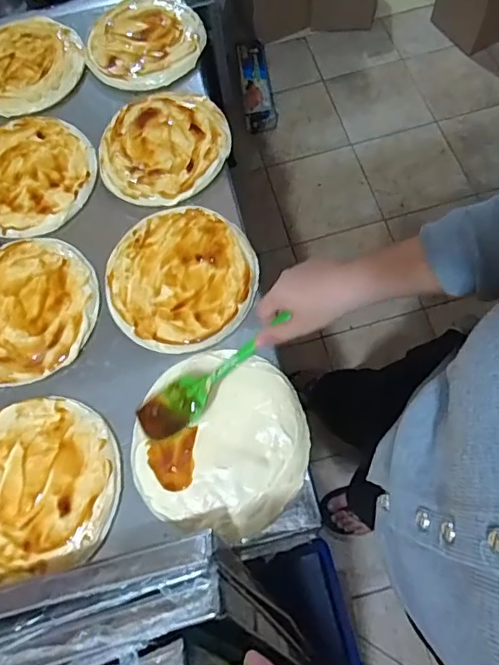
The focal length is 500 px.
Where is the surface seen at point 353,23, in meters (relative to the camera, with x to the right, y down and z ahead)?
(0.385, -1.156, 1.685)

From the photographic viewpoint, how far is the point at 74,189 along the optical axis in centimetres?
71.9

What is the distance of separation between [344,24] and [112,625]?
189.5cm

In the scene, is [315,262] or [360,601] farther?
[360,601]

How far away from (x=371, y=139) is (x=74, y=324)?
1305mm

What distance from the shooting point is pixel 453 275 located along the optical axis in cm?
45.1

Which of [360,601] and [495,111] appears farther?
[495,111]

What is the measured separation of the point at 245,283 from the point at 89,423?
0.252 meters

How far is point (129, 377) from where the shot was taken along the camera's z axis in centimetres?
65.7

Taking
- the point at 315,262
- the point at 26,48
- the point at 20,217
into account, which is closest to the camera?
the point at 315,262

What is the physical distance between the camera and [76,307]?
0.664 m

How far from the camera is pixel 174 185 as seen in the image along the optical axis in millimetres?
705

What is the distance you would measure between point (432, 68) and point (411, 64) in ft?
0.258

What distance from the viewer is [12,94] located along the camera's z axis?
77.7 centimetres

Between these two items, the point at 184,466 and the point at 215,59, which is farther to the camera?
the point at 215,59

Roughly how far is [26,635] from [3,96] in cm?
74.1

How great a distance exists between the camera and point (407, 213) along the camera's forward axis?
1523 millimetres

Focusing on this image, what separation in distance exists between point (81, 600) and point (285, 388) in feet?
0.934

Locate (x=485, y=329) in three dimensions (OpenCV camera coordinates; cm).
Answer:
(13.1, -0.5, 27.9)

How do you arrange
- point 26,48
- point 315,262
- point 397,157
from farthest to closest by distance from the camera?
point 397,157 → point 26,48 → point 315,262

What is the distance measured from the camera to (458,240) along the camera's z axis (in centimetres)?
43.8

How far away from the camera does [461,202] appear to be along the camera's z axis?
152.2 centimetres

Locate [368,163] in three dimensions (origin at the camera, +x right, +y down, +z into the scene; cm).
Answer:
(39.4, -57.4, 158.6)
